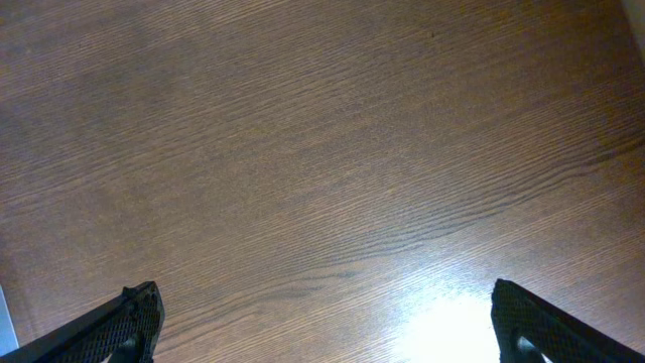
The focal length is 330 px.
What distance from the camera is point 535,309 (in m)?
0.074

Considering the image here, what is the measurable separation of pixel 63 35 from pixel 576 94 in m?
0.522

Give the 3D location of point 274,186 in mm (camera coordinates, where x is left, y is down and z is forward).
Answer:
(44, 6, 320)

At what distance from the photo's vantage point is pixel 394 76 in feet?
1.087

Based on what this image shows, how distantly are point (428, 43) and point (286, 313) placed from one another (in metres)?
0.306

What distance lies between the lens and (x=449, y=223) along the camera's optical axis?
1.087 feet

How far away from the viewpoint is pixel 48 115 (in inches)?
12.07

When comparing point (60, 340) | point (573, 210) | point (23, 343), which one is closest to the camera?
point (60, 340)

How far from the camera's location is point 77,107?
30.9cm

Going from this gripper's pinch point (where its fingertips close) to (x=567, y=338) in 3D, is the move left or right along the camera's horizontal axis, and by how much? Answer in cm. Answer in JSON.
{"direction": "right", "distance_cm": 4.9}

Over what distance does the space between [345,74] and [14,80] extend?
1.029 feet

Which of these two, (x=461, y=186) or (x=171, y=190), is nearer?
(x=171, y=190)

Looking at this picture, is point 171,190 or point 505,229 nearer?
point 171,190

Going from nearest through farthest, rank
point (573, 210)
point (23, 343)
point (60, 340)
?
point (60, 340)
point (23, 343)
point (573, 210)

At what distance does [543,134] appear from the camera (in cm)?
34.1

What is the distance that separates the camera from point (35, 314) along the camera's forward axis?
30.1cm

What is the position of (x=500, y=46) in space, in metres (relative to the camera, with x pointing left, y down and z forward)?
(-0.190, -0.140, 0.340)

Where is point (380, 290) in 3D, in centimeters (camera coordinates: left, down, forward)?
(-6.0, 11.0, 32.5)

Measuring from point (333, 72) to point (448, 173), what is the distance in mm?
156

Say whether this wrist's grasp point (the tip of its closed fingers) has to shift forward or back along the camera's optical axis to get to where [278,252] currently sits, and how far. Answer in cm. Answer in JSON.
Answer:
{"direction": "forward", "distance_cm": 22.4}

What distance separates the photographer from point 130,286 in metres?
0.308

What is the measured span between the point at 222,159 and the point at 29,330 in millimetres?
235

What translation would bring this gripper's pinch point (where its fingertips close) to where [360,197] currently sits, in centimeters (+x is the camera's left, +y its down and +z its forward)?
(-4.1, -1.8, 23.1)

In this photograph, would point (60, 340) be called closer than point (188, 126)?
Yes

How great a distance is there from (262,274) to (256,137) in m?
0.133

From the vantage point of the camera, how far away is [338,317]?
12.64 inches

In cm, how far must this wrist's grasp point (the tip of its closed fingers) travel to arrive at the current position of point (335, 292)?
23.9
